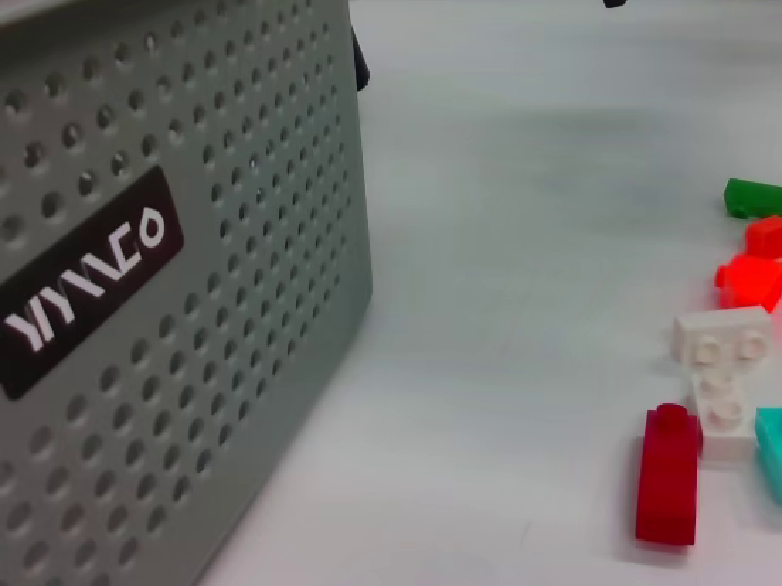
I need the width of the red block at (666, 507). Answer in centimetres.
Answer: Looks like 1.5 cm.
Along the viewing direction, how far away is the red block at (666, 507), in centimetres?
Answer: Estimated at 23.1 cm.
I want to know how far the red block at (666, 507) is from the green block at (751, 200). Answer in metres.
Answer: 0.205 m
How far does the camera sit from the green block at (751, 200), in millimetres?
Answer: About 396 mm from the camera.
